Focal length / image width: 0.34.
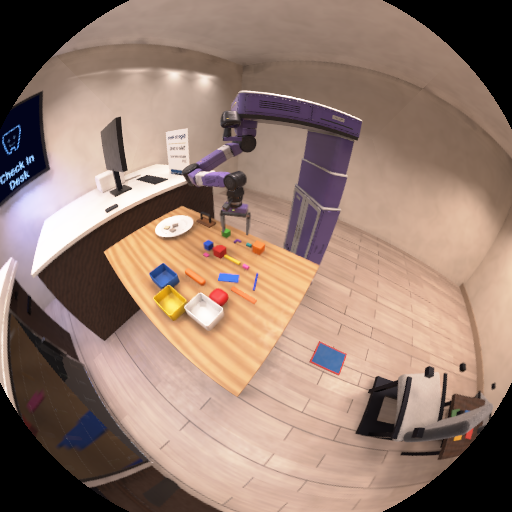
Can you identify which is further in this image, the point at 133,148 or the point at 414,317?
the point at 133,148

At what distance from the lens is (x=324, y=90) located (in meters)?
1.76

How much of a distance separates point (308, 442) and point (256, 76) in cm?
511.2

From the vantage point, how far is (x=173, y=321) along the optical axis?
562 millimetres

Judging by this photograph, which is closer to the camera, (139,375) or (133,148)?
(139,375)

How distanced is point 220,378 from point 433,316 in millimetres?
2852

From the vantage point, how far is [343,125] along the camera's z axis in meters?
0.69

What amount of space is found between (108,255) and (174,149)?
113.5 cm

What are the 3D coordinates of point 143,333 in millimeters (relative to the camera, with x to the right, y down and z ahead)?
(-1024, 705, 1224)

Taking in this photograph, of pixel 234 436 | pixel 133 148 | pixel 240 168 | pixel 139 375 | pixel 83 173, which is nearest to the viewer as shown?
pixel 234 436

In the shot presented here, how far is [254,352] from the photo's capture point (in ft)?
1.67

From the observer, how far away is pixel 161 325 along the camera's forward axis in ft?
1.77

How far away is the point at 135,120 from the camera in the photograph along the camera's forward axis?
1369mm

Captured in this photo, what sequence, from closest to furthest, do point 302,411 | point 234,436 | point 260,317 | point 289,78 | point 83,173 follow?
point 260,317, point 234,436, point 302,411, point 83,173, point 289,78

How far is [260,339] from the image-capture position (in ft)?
1.79

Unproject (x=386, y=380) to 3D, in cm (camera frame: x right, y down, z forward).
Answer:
(112.1, 106.9, 89.4)

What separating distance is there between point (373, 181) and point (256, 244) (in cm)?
274.0

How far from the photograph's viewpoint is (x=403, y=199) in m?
2.08

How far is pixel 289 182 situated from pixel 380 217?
1913mm

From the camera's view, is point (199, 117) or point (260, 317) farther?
point (199, 117)

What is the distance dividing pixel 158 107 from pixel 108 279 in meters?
2.36

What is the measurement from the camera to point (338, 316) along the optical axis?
4.974 ft

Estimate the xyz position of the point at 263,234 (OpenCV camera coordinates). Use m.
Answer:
(0.108, -0.310, 2.465)
